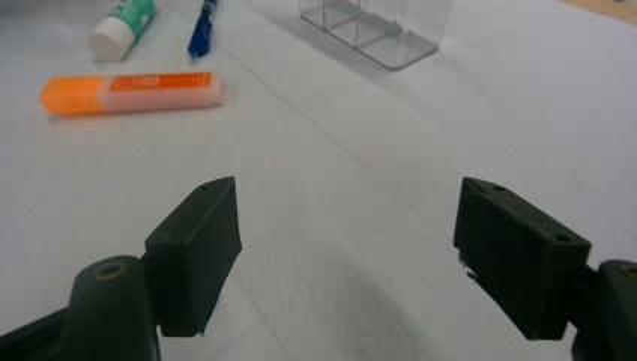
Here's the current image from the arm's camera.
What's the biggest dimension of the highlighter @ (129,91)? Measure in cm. 11.6
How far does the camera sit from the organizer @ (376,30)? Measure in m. 0.263
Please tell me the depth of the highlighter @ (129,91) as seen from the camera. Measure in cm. 21.4
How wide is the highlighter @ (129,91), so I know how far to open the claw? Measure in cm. 2.5
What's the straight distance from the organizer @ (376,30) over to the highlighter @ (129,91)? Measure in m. 0.188
